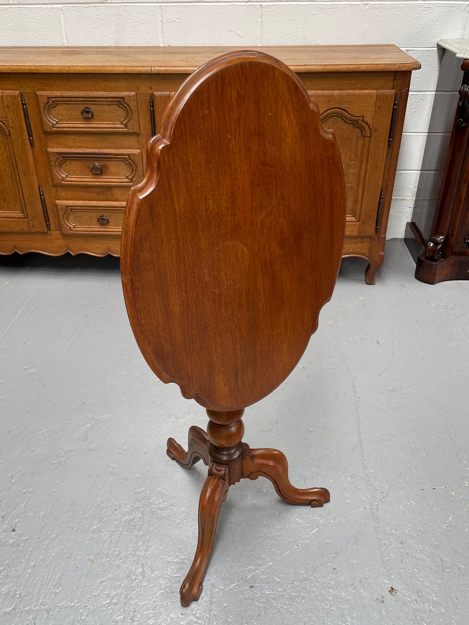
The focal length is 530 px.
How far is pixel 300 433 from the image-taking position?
190 cm

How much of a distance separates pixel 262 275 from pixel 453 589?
0.99 meters

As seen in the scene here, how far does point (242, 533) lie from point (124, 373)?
2.88 feet

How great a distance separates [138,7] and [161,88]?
0.77 metres

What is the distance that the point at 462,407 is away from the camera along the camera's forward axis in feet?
6.53

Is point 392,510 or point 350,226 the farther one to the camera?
point 350,226

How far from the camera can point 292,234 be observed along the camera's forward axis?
3.80 feet

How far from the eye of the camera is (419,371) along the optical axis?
2.17m

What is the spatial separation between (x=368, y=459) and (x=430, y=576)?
42cm

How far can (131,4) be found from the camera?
281 cm

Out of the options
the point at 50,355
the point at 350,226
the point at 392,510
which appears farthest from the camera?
the point at 350,226

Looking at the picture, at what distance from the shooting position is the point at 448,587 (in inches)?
55.3

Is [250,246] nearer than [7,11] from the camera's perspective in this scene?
Yes

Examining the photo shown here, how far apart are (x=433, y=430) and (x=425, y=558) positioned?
52cm

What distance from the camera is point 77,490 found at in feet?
5.49

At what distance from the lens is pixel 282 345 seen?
1.28 metres

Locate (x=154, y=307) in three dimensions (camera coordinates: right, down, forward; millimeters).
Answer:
(-155, -9, 1026)

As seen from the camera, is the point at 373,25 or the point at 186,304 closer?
the point at 186,304

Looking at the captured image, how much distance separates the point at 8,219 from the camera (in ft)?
9.01

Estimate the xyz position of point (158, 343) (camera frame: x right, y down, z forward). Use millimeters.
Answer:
(-153, 62, 1058)

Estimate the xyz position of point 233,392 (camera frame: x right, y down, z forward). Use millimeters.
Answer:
(-2, 186, 1230)

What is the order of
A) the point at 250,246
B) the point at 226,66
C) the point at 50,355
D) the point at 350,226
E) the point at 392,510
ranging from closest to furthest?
the point at 226,66
the point at 250,246
the point at 392,510
the point at 50,355
the point at 350,226

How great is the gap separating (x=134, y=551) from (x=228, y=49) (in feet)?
8.28
